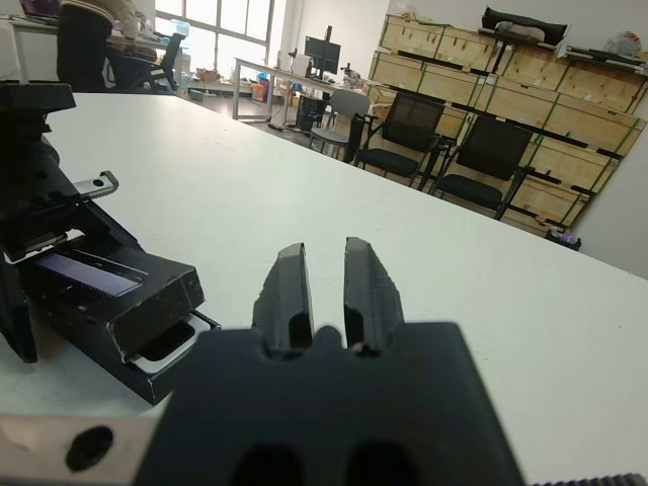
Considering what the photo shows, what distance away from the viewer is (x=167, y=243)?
0.28m

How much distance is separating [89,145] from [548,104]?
2.66 m

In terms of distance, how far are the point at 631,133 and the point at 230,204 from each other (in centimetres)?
268.6

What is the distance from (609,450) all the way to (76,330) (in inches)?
13.61

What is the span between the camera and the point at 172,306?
6.50 inches

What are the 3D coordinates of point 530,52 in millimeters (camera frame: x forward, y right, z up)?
(2168, 1433, 1525)

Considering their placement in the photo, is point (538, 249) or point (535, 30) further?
point (535, 30)

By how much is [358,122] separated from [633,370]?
2.20 meters

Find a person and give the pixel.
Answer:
(86, 42)

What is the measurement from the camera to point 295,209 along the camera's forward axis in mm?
407

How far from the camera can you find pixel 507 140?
7.036 feet

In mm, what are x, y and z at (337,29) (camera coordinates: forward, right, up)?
(3285, 32, 2526)

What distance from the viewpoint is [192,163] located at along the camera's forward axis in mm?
461

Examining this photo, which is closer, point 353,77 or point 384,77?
point 384,77

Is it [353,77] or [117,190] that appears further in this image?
[353,77]

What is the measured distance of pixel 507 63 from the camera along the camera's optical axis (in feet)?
7.37

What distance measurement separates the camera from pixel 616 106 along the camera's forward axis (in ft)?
6.61

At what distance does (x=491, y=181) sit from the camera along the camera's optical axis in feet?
7.66
